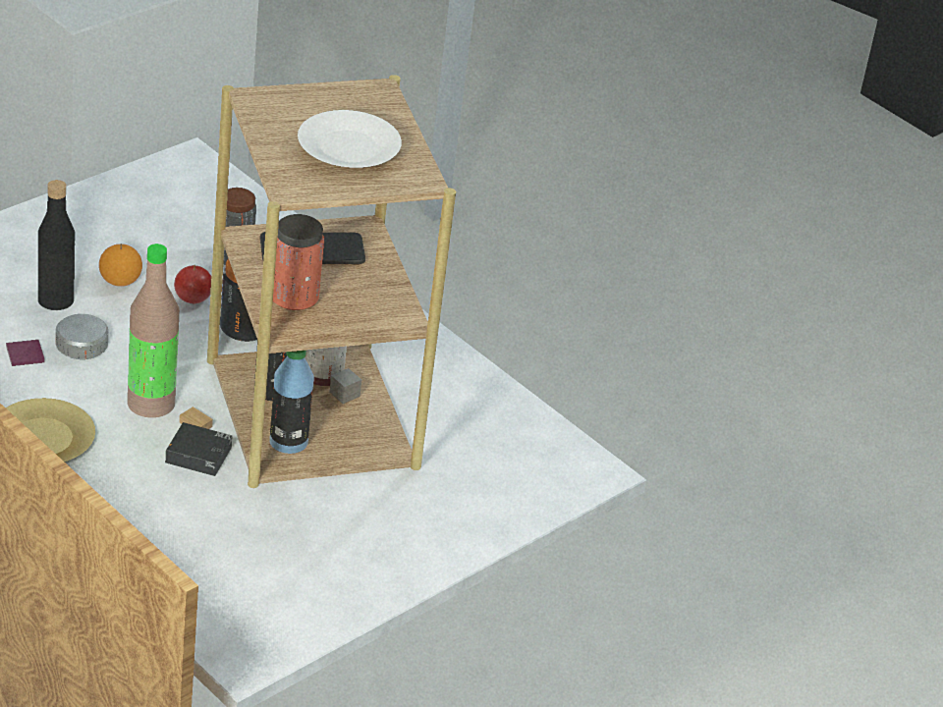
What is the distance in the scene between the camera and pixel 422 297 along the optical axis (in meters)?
5.644

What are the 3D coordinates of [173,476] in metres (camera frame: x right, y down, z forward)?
(-0.459, 0.190, 3.851)

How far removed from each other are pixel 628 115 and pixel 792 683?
200.0 cm

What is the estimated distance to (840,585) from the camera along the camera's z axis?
5029 millimetres

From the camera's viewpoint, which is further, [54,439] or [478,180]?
[478,180]

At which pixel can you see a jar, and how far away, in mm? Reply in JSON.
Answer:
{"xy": [298, 262], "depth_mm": 3711}

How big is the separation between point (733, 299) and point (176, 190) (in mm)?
1735

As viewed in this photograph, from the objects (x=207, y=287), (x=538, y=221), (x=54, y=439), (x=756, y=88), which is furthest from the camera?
(x=756, y=88)

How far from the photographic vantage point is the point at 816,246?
235.18 inches

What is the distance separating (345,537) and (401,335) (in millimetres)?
319

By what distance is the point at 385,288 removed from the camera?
12.605 ft

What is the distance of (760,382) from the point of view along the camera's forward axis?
18.144ft

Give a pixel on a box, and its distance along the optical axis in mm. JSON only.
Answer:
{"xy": [198, 449], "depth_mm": 3866}

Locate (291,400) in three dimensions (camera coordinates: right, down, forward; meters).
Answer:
(-0.277, 0.072, 3.839)

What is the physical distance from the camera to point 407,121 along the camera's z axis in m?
3.747

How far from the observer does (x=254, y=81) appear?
6.281 meters

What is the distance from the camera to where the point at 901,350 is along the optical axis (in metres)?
5.683

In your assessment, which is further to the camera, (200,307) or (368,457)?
(200,307)

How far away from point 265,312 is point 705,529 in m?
1.722
